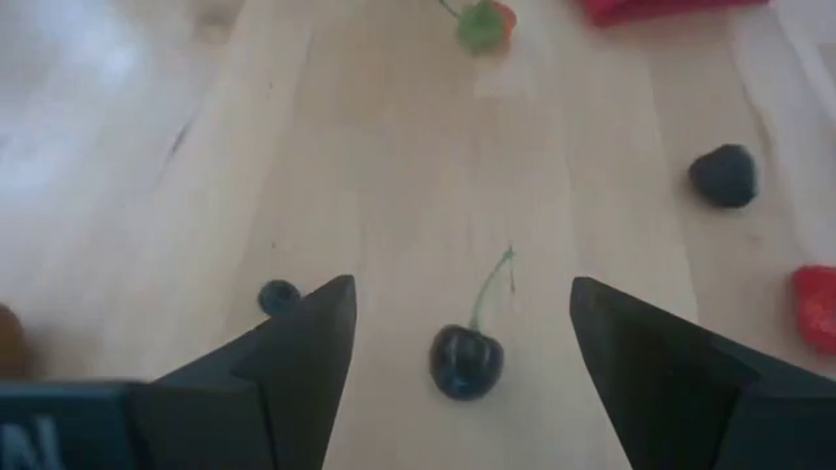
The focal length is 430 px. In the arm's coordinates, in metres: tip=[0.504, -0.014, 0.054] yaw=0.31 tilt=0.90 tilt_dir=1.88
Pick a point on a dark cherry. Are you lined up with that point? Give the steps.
Dark cherry: at (465, 362)
Spot straight below the gripper: (446, 356)
Error right in the image ≈ 0.007 m
Error up in the image ≈ -0.002 m
Image right, in the arm's axes = (cos(yaw), sin(yaw)) = (cos(0.31), sin(0.31)) = (0.952, 0.305)
Image up, in the arm's axes = (-sin(yaw), cos(yaw)) = (-0.305, 0.952)
Move = error right · image right + error up · image up = 0.007 · (0.952, 0.305) + (-0.002) · (-0.305, 0.952) = (0.007, 0.000) m
Goal = tip + move = (0.504, -0.014) + (0.007, 0.000) = (0.511, -0.014) m
Length of the move = √(0.007² + 0.000²) = 0.007 m
Lined up (within 0.02 m)? 0.007 < 0.02, so yes
